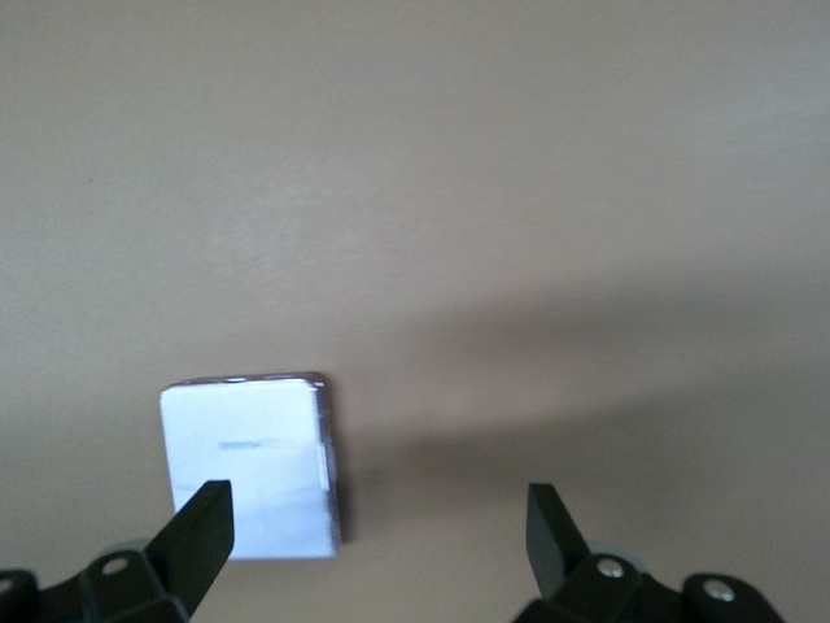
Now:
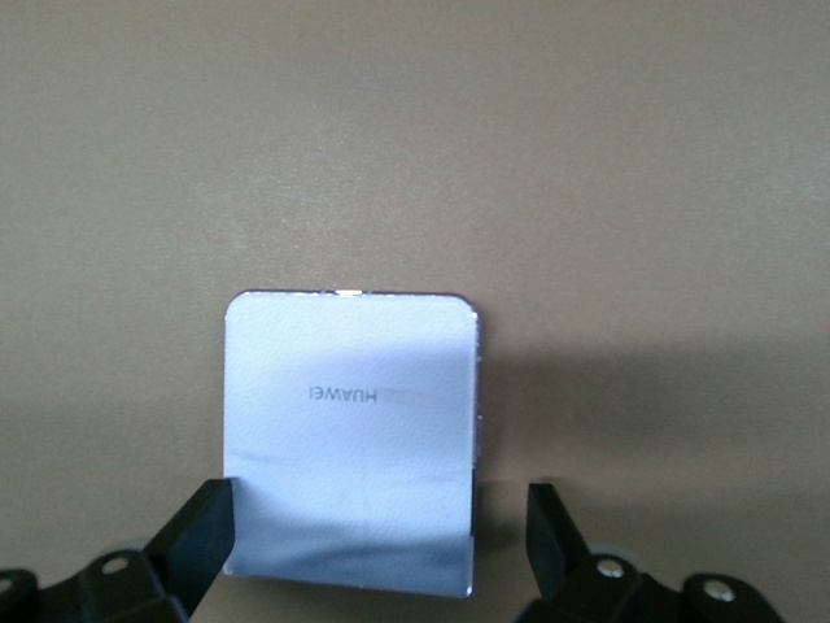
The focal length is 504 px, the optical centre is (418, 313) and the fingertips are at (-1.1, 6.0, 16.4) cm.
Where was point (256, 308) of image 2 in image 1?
[178, 396]
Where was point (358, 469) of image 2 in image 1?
[255, 489]
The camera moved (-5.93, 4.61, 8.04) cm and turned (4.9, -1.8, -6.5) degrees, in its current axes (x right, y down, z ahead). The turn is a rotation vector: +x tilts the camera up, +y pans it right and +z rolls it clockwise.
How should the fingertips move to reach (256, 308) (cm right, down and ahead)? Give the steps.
Match in image 1: (178, 396)
Lens distortion: small
Corrected for the turn = (178, 396) rotated by (-4.9, 1.8, 6.5) degrees = (183, 412)
Parallax in y = 412 - 308 = 104 px
Pixels from centre = 412 - 313 = 99 px
Depth = (focal length × move down - pixels from centre × move ahead) / parallax = (504 × 4.61 - 99 × 8.04) / 104 = (2323.44 - 795.96) / 104 = 1527.48 / 104 = 14.7 cm
Right of the camera = (x - centre x) × depth / focal length = (256 - 418) × 14.7 / 504 = -4.7 cm
Down from the camera = (y - centre y) × depth / focal length = (308 - 313) × 14.7 / 504 = -0.1 cm
From the fingertips = (right, down, depth) - fingertips = (-4.7, -0.1, 14.7) - (-1.1, 6.0, 16.4) = (-3.6, -6.1, -1.7) cm
Would closing now pinch that exact spot? no
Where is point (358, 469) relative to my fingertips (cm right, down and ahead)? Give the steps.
Match in image 1: (255, 489)
Lens distortion: small
Corrected for the turn = (255, 489) rotated by (-4.9, 1.8, 6.5) degrees = (246, 517)
Parallax in x = 246 - 358 = -112 px
Pixels from centre = 246 - 418 = -172 px
Depth = (focal length × move right - pixels from centre × move ahead) / parallax = (504 × (-5.93) - (-172) × 8.04) / (-112) = (-2988.72 - (-1382.88)) / (-112) = -1605.84 / (-112) = 14.3 cm
Right of the camera = (x - centre x) × depth / focal length = (358 - 418) × 14.3 / 504 = -1.7 cm
Down from the camera = (y - centre y) × depth / focal length = (469 - 313) × 14.3 / 504 = 4.4 cm
From the fingertips = (right, down, depth) - fingertips = (-1.7, 4.4, 14.3) - (-1.1, 6.0, 16.4) = (-0.6, -1.6, -2.1) cm
Would closing now pinch that exact spot? maybe
